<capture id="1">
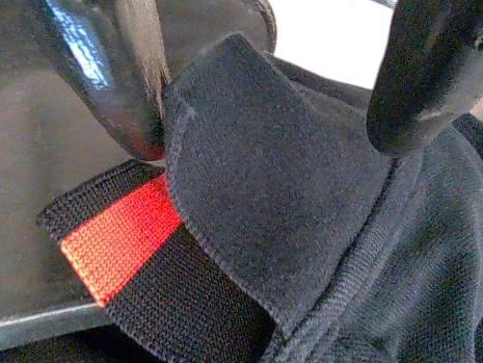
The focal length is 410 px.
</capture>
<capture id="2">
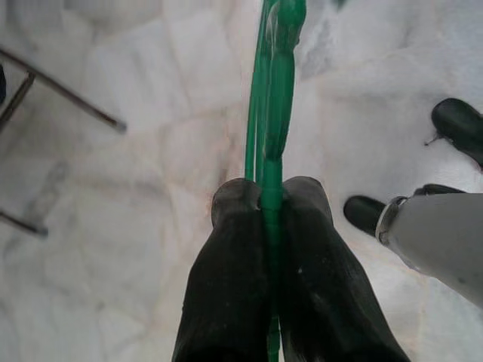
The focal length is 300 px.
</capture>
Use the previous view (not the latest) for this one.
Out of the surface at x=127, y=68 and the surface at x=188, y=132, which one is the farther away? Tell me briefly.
The surface at x=188, y=132.
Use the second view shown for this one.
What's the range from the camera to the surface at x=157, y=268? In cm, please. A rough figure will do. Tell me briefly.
Approximately 77 cm.
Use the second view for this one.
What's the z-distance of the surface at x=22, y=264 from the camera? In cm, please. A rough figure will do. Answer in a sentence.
The camera is 90 cm from the surface at x=22, y=264.
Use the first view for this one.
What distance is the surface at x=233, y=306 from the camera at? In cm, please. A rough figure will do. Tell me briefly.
About 8 cm.
